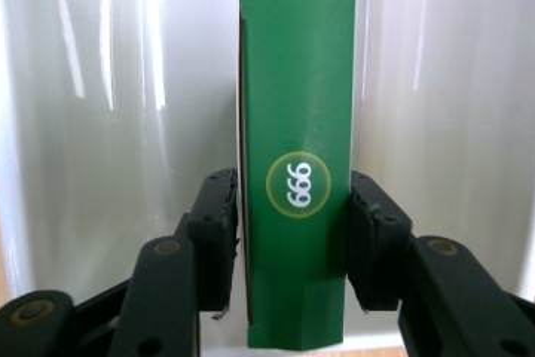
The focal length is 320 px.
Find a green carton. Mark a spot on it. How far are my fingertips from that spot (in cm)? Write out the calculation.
Where the fingertips would meet: at (285, 197), depth ≈ 11.2 cm
Green carton: at (297, 31), depth ≈ 7.7 cm
Ahead = object depth - fingertip depth = 7.7 - 11.2 = -3.5 cm
Right of the fingertips ≈ 0.0 cm
Down from the fingertips ≈ -4.2 cm
Straight-line distance = sqrt(ahead^2 + right^2 + down^2) = sqrt((-3.5)^2 + 0.0^2 + (-4.2)^2) = 5.5 cm
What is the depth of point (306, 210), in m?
0.084
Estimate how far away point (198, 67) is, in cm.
20.8
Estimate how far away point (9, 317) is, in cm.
5.4
